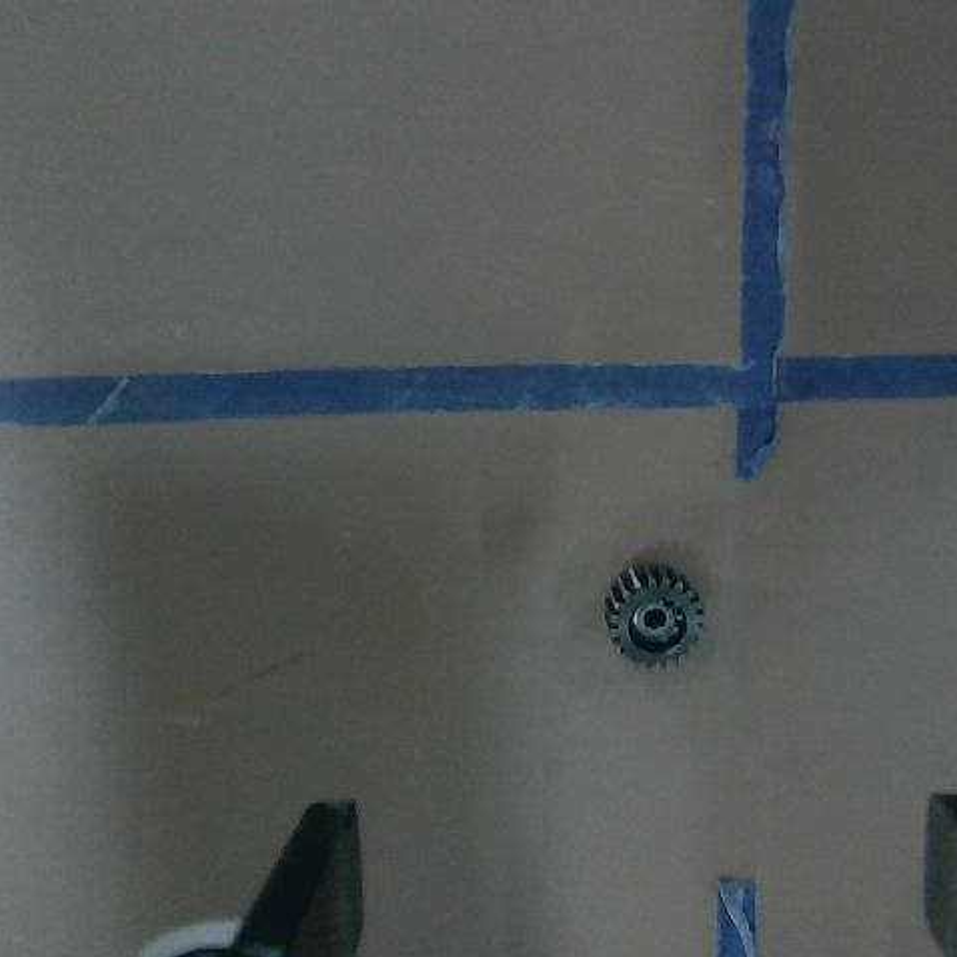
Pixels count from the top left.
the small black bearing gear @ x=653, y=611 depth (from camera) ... 213 mm
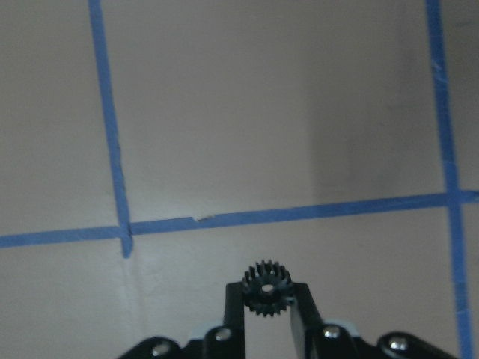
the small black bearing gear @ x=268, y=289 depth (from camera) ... 146 mm
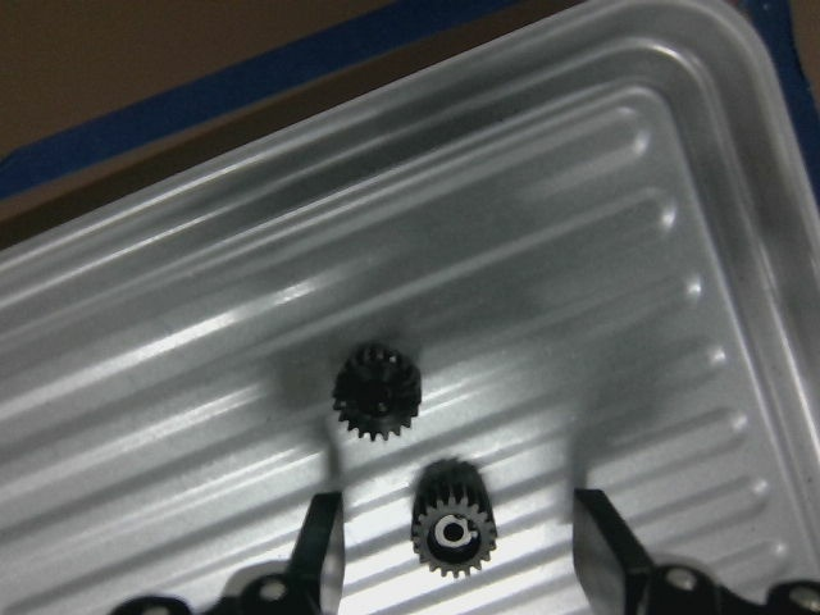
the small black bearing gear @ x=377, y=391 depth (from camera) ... 142 mm
